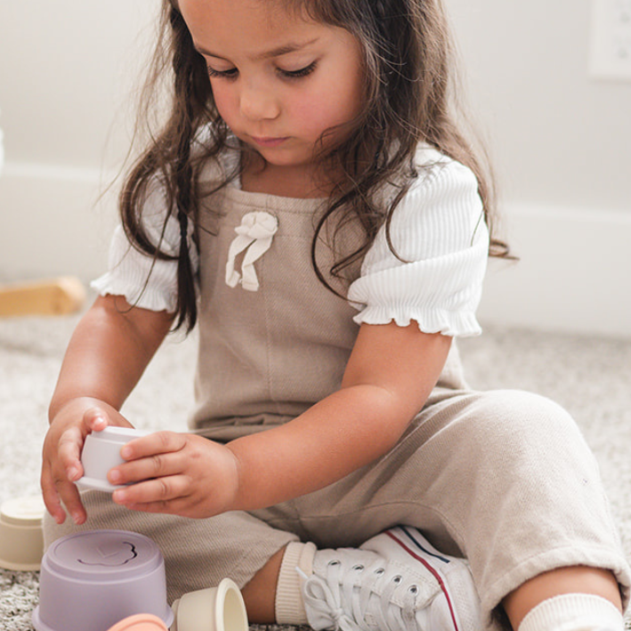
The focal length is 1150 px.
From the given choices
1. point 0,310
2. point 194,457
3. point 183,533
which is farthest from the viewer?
point 0,310

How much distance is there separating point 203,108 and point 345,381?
0.79 ft

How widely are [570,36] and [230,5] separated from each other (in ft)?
3.01

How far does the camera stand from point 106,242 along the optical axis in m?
1.66

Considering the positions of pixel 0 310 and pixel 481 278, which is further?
pixel 0 310

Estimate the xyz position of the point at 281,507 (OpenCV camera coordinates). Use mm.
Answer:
(-25, 141, 840)

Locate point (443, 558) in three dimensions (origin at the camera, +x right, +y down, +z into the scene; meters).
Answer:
(0.08, 0.16, 0.76)

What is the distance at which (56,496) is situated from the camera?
739 mm

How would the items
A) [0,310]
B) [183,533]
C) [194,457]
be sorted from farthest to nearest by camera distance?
[0,310] > [183,533] > [194,457]

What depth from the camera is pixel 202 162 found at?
0.86m

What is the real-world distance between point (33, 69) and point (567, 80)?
31.5 inches

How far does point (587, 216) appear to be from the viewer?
5.11ft

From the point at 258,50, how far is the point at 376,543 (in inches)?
13.5

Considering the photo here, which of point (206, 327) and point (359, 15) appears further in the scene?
point (206, 327)

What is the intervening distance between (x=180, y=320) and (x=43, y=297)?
0.63 metres

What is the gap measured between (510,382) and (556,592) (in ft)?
2.26

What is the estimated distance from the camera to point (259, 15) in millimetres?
710

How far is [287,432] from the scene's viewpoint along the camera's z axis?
0.73 meters

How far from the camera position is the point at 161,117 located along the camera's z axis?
1.01 meters

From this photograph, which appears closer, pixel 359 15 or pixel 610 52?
pixel 359 15

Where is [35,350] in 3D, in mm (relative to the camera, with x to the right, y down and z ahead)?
(-346, 43, 1414)

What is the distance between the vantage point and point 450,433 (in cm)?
78

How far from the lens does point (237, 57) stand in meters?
0.73
